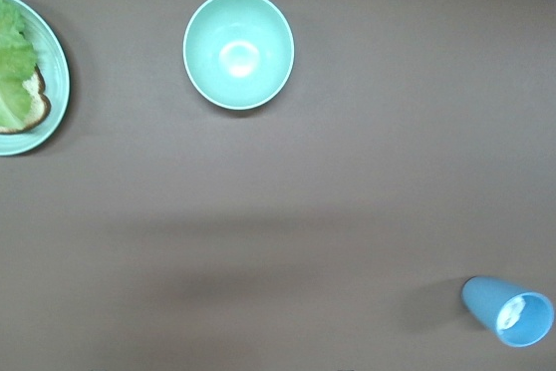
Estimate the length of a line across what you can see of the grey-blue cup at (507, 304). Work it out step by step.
True span ≈ 7.7 cm
Endpoints: (496, 335), (516, 284)
Apparent span = √((516 - 496)² + (335 - 284)²) = 55 px
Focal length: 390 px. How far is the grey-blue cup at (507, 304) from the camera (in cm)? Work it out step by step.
Depth = focal length · true span / apparent span = 390 · 7.7 / 55 = 54.6 cm
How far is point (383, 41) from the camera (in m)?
0.524
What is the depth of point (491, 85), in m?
0.543
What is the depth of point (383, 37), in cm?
52.3
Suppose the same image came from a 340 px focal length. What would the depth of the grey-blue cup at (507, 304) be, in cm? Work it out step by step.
Depth = focal length · true span / apparent span = 340 · 7.7 / 55 = 47.6 cm
